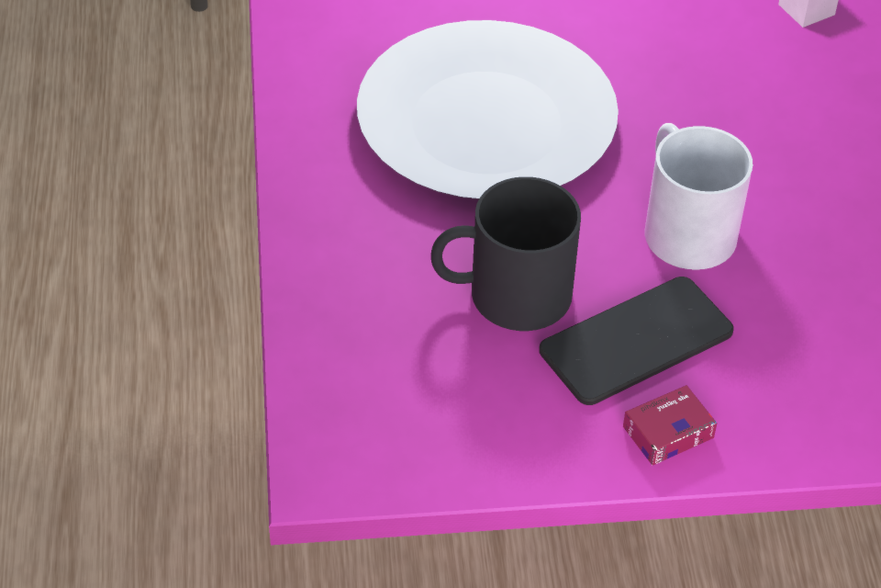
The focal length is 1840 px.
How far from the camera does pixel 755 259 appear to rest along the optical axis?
164.0 cm

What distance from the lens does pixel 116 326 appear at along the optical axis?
8.365 feet

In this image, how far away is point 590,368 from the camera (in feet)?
5.061

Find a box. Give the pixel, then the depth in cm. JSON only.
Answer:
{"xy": [669, 424], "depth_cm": 148.8}

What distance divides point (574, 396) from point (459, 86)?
15.27 inches

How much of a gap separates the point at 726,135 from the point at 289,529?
1.692ft

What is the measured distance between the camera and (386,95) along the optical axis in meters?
1.752

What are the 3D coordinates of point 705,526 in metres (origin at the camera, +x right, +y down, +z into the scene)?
(0.338, 0.297, 2.349)

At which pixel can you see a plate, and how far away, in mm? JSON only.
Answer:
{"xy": [486, 107], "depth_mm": 1758}

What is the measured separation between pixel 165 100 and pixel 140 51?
123 millimetres

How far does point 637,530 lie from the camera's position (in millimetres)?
2343

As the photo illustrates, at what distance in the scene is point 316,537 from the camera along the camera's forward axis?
1.462 metres

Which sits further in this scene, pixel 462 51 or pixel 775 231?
pixel 462 51

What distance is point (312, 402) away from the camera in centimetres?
152.3

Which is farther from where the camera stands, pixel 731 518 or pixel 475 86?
pixel 731 518

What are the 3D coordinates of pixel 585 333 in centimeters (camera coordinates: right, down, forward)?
(12.4, 3.3, 156.8)

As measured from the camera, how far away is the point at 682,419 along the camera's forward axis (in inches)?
58.75

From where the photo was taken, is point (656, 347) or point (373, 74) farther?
point (373, 74)

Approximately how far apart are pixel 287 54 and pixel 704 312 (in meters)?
0.505
